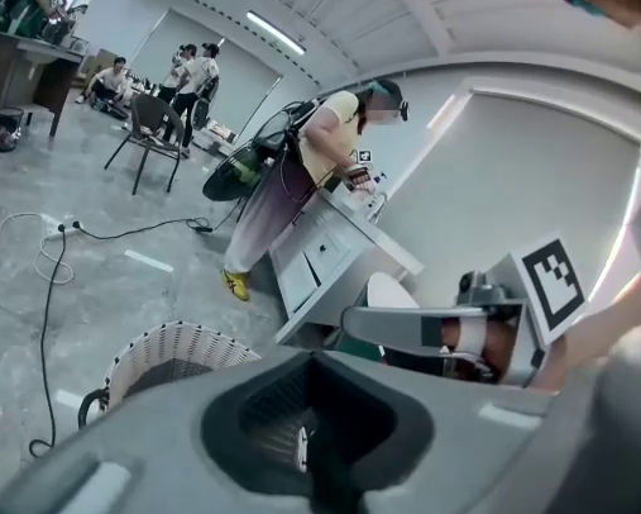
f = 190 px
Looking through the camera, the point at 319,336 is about 47.4 inches away.
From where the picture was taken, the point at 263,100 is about 145.7 inches away.
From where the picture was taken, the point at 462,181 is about 45.2 inches away.
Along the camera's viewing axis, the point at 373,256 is 32.4 inches out.
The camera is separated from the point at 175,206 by 50.2 inches.
